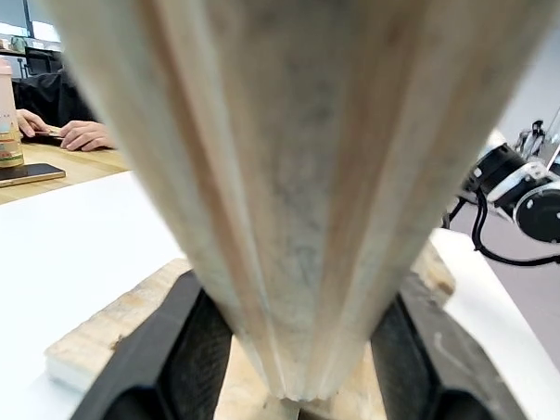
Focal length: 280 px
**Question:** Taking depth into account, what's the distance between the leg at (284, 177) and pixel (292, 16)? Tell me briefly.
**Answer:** Looks like 1.9 centimeters.

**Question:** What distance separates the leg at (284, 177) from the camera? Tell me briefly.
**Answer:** About 4.3 centimeters.

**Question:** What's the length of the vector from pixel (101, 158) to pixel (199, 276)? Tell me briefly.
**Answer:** ~73.5 centimeters

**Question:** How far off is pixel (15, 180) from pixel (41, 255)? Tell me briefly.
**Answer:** Roughly 26.4 centimeters in a straight line.

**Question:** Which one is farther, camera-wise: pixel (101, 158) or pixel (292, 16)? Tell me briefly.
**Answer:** Pixel (101, 158), I'd say.

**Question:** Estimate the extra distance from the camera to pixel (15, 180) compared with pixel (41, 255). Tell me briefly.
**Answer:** Depth difference is 17.2 centimeters.

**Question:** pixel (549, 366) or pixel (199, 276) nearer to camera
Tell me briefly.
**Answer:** Pixel (199, 276), it seems.

